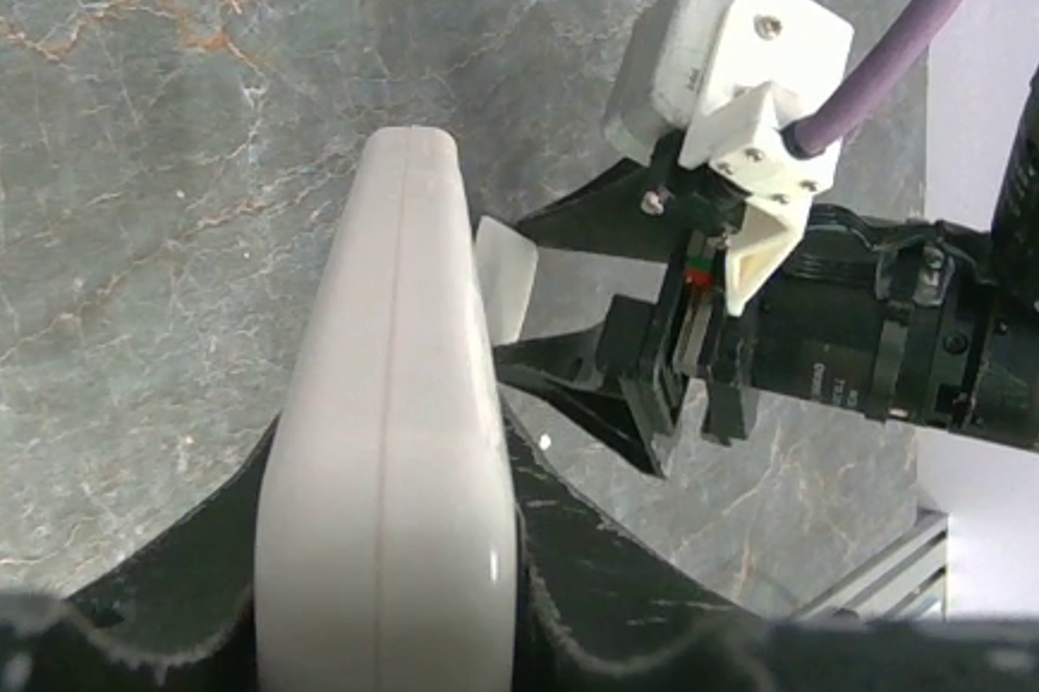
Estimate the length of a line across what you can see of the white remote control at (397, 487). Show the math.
Actual size ≈ 1.9 cm
Endpoints: (262, 487), (511, 487)
Size in pixels = 511 - 262 = 249 px
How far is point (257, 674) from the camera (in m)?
0.062
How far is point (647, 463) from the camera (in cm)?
34.8
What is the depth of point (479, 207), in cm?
38.5
